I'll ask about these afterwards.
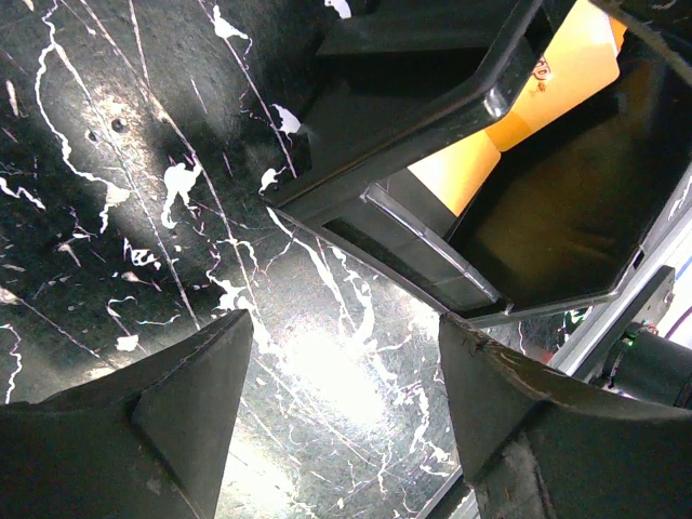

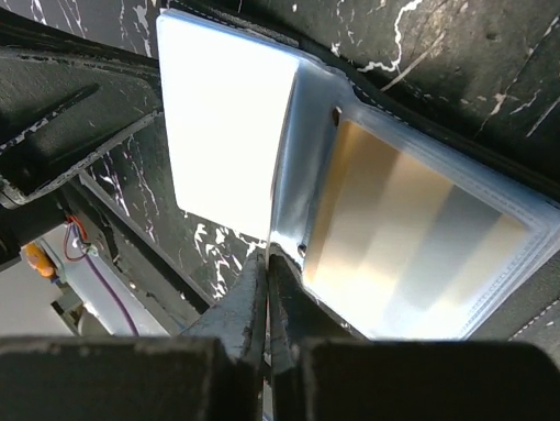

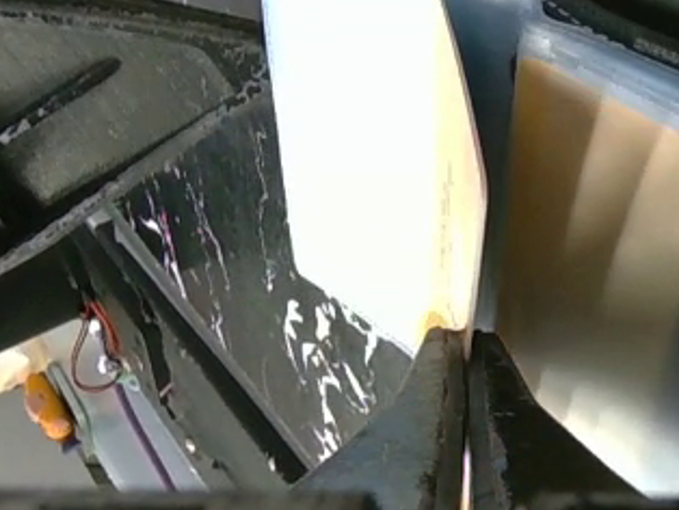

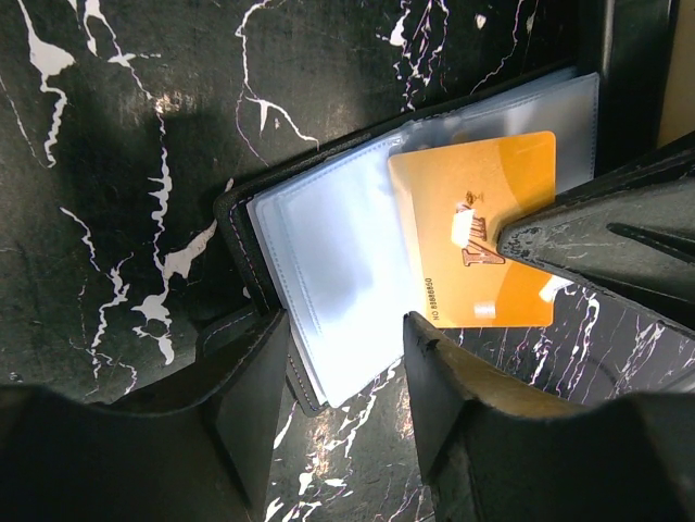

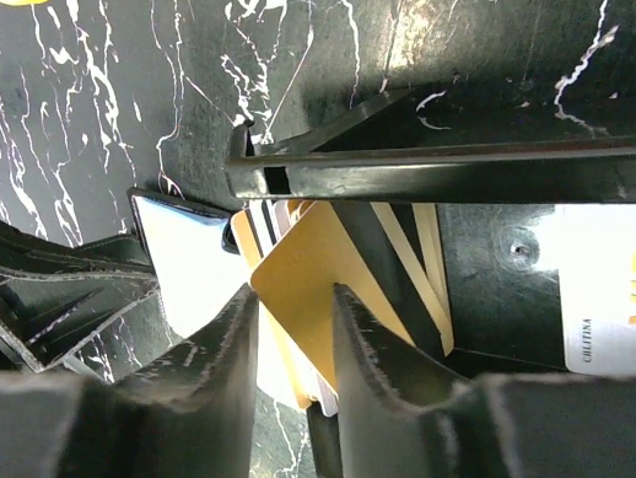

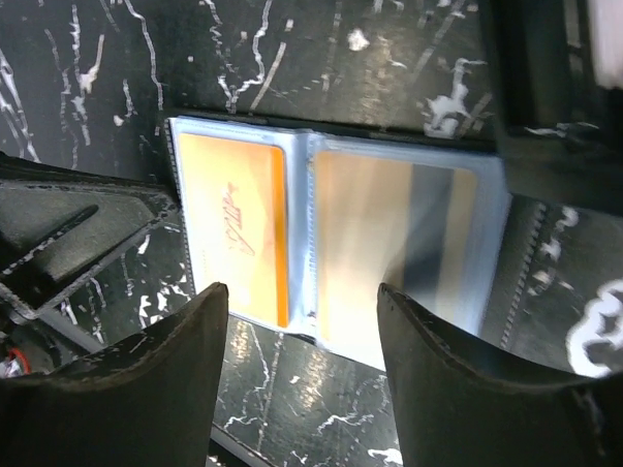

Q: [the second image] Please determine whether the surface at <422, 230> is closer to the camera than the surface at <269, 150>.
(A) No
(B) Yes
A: B
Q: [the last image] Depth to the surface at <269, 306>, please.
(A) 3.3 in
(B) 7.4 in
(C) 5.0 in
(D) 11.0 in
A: B
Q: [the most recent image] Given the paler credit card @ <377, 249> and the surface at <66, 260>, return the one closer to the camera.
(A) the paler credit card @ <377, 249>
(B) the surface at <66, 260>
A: A
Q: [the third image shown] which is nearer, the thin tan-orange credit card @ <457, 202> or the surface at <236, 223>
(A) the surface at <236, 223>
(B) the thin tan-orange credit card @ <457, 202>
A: B
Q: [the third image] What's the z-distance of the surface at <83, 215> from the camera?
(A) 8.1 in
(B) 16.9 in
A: A
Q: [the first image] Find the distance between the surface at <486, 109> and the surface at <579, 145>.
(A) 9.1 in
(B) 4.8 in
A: B
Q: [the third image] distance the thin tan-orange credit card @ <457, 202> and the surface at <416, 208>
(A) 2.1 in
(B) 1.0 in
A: B
